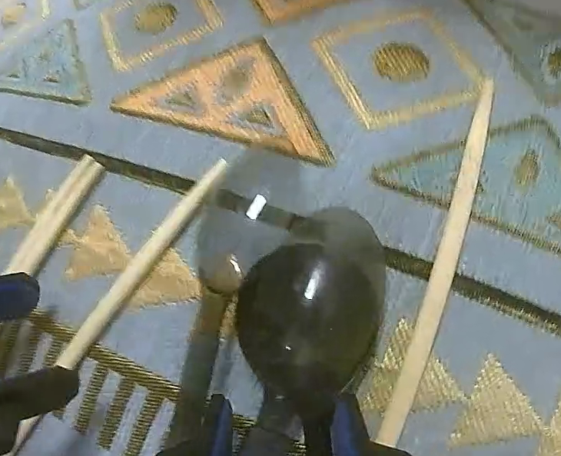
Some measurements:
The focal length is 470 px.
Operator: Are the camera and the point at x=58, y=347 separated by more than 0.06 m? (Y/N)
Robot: Y.
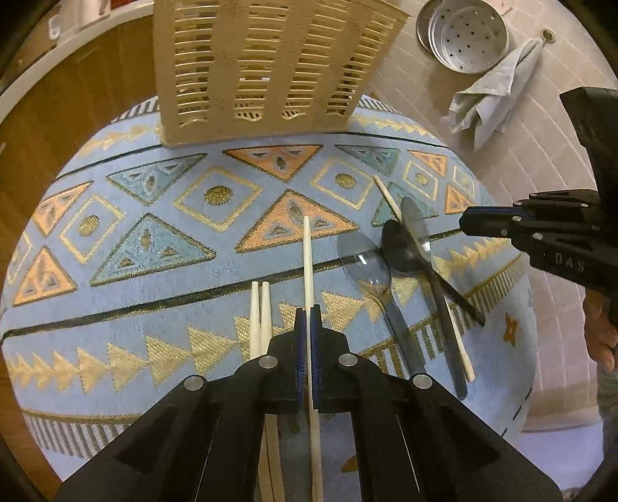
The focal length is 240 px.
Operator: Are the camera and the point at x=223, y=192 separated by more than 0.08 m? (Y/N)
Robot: Y.
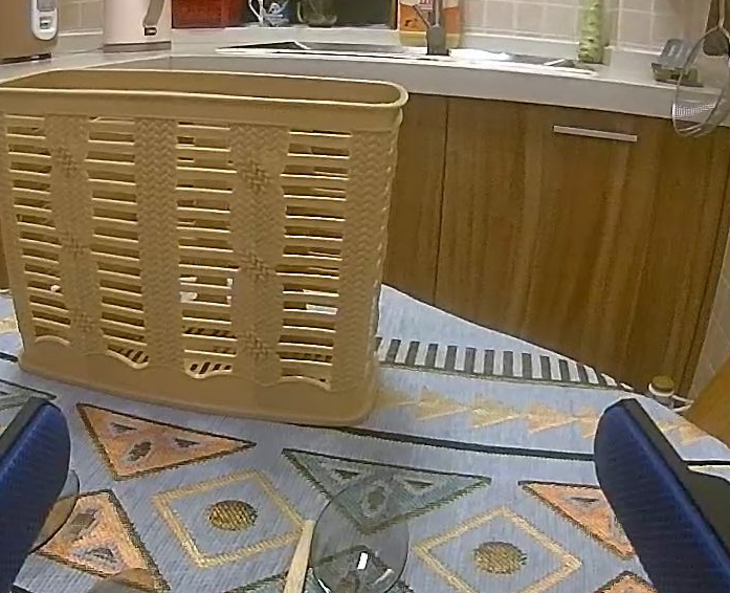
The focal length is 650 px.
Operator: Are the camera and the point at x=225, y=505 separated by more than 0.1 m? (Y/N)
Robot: Y.
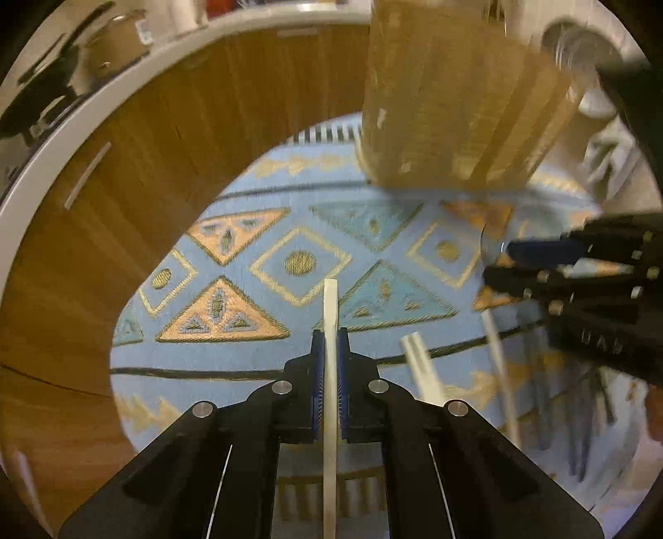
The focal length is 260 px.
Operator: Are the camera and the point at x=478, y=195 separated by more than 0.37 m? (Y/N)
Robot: N.
